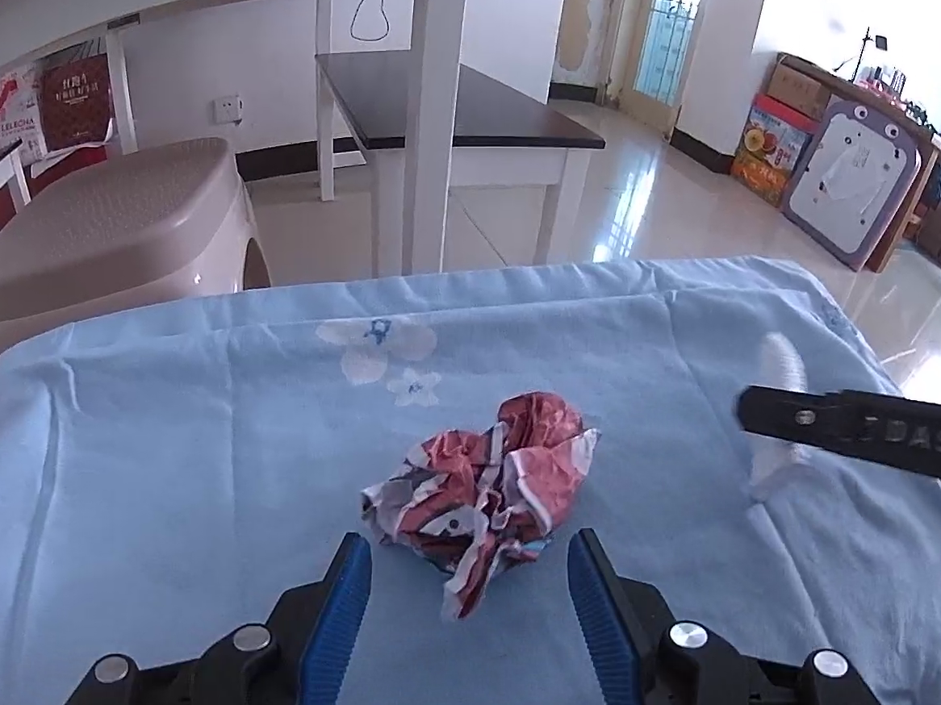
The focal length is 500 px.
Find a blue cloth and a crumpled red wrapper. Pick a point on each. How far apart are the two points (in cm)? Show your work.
Blue cloth: at (152, 484), depth ≈ 15.6 cm
Crumpled red wrapper: at (484, 493), depth ≈ 13.9 cm
Difference across the image ≈ 12.2 cm
Depth difference = 15.6 - 13.9 = 1.7 cm
Straight-line distance = √(difference across the image² + depth difference²) = √(12.2² + 1.7²) = 12.3 cm
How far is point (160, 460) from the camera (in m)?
0.162
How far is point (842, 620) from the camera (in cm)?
14.9
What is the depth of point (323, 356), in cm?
19.7
